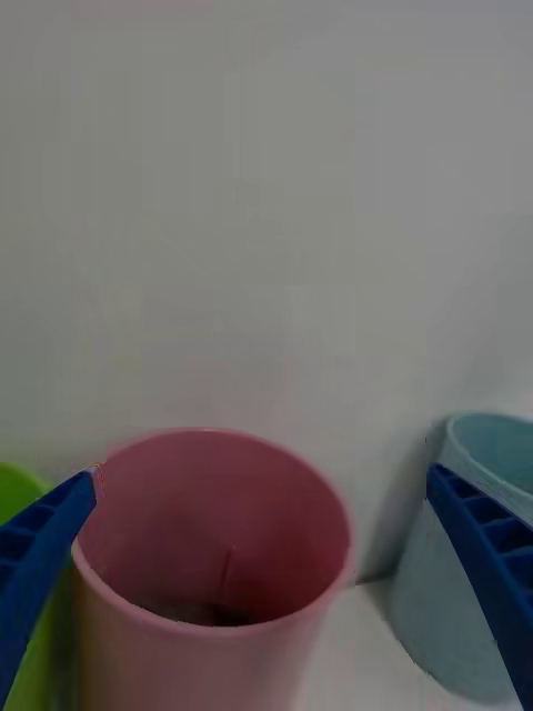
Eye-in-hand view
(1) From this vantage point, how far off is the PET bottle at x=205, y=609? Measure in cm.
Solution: Around 38.3 cm.
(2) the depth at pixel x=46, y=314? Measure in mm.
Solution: Around 275 mm.
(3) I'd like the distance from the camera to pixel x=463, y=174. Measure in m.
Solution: Close to 0.327 m.
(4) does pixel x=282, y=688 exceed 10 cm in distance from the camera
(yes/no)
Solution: Yes
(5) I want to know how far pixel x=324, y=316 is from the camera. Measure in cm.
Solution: Roughly 33.1 cm.
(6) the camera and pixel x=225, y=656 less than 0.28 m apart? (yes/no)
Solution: Yes
